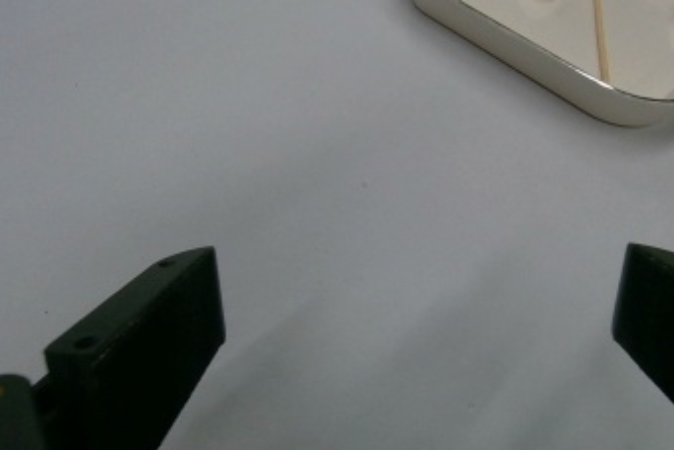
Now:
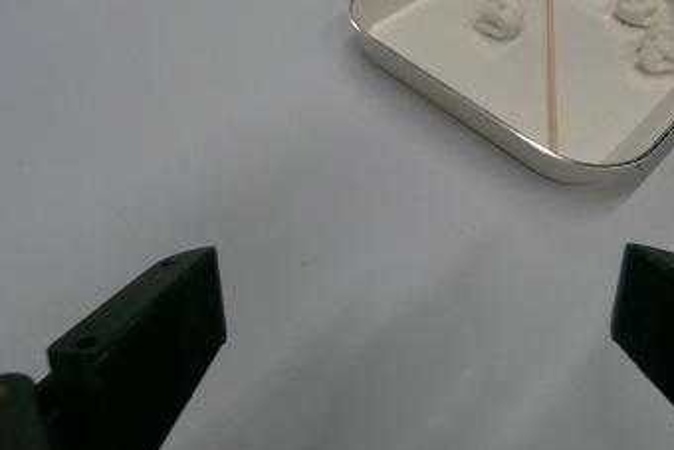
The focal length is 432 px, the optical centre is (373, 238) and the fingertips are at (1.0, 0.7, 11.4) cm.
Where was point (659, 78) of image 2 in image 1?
out of view
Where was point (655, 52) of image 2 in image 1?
out of view
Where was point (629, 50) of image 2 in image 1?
out of view
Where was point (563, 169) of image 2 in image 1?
[616, 104]
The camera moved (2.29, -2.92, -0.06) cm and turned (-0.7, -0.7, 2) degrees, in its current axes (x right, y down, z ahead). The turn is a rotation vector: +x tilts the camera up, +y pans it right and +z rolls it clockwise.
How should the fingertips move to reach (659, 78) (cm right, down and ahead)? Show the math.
Match in image 1: out of view, so can't triangulate
Depth by eye ≈ 20.5 cm
Right of the camera ≈ 13.7 cm
Down from the camera ≈ -7.7 cm
From the fingertips = (right, down, depth) − fingertips = (13.7, -7.7, 20.5) − (1.0, 0.7, 11.4) = (12.7, -8.4, 9.1) cm
Between the fingers? no
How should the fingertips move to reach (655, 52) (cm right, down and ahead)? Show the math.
Match in image 1: out of view, so can't triangulate
Depth by eye ≈ 20.0 cm
Right of the camera ≈ 13.2 cm
Down from the camera ≈ -8.7 cm
From the fingertips = (right, down, depth) − fingertips = (13.2, -8.7, 20.0) − (1.0, 0.7, 11.4) = (12.2, -9.4, 8.6) cm
Between the fingers? no
